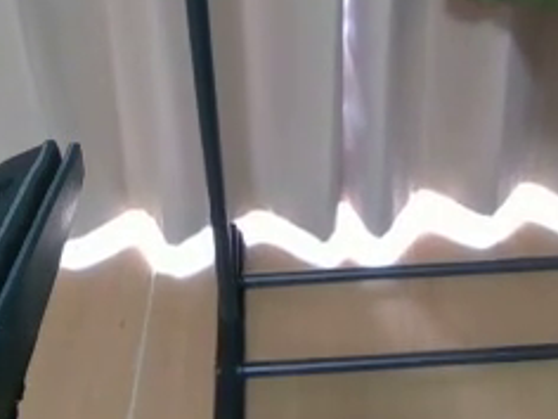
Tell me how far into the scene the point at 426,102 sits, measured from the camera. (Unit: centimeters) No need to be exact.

Close to 107 centimetres.

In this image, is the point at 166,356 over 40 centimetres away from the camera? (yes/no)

Yes

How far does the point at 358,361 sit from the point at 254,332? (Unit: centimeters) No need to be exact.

It's about 15 centimetres.

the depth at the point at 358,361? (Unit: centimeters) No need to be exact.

Its depth is about 101 centimetres.

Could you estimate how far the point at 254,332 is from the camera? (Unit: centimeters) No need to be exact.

Approximately 106 centimetres.

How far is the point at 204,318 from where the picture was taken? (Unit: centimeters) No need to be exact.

About 109 centimetres.

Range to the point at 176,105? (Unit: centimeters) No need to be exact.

About 104 centimetres from the camera.

